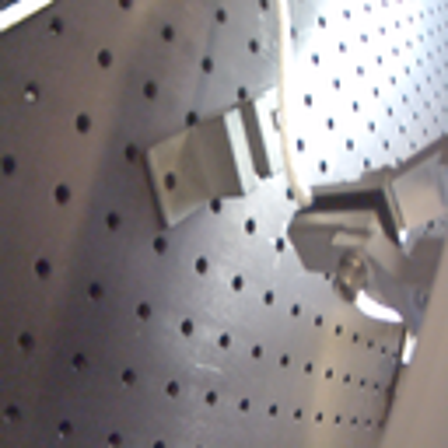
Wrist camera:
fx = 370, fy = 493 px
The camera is 15.5 cm above the work surface.
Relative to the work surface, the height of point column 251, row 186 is 2.8 cm.
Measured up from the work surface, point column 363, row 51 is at 0.0 cm.
